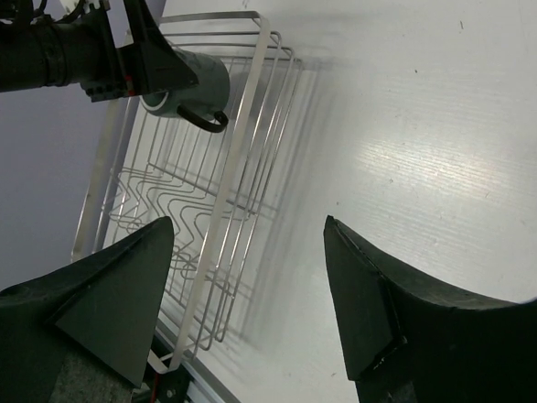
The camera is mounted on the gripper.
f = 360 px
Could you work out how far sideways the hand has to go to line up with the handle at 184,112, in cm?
left: 8.8 cm
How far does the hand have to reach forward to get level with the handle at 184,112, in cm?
25.9 cm
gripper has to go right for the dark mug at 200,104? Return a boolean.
false
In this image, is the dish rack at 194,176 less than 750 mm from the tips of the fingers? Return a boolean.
true
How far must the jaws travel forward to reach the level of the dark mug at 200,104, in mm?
281 mm
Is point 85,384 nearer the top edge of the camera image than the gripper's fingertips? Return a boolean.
false
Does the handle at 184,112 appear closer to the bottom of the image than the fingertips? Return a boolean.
false
